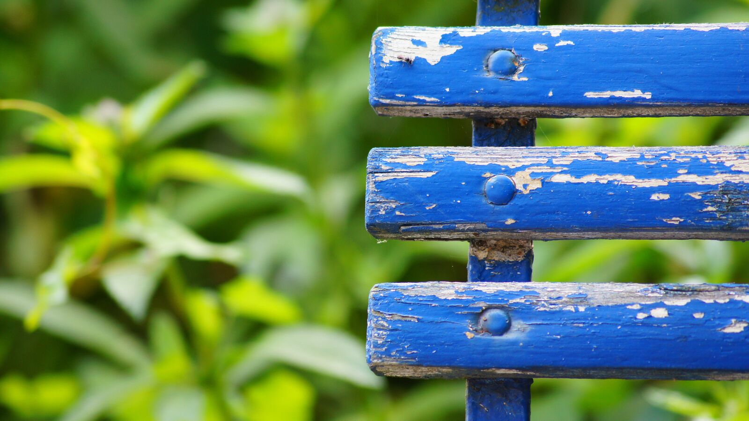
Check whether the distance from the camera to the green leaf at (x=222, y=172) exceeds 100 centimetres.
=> No.
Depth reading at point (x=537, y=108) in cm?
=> 45.4 centimetres.
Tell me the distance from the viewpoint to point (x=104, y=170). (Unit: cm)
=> 60.9 centimetres.
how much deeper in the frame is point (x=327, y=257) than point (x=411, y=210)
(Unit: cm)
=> 35.2 centimetres.
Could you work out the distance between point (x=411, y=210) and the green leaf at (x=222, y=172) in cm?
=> 19.9 centimetres.
